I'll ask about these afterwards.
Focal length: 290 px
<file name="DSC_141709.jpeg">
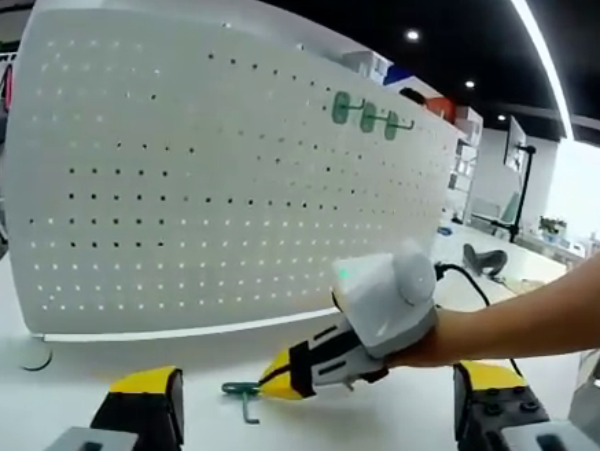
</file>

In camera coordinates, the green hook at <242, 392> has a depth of 10.3 inches.
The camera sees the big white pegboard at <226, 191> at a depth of 12.5 inches.
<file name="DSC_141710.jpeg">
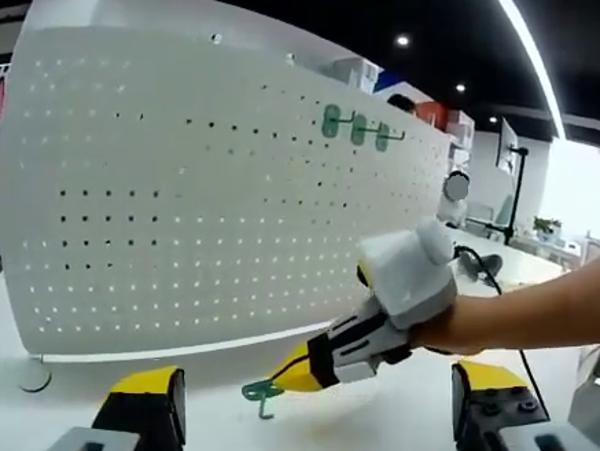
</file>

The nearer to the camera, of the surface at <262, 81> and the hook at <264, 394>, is the hook at <264, 394>.
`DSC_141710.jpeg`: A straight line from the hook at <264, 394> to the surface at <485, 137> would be 244.4 inches long.
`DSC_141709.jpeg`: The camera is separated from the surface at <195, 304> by 13.3 inches.
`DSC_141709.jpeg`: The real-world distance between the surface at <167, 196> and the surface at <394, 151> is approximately 13.3 inches.
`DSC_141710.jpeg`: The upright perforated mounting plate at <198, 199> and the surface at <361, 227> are 10.0 inches apart.
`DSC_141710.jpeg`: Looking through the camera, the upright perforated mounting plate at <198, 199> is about 11.9 inches away.
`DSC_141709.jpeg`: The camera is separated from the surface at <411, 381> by 12.4 inches.
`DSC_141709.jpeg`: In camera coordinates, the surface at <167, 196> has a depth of 11.2 inches.
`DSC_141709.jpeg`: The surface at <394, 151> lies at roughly 17.2 inches from the camera.
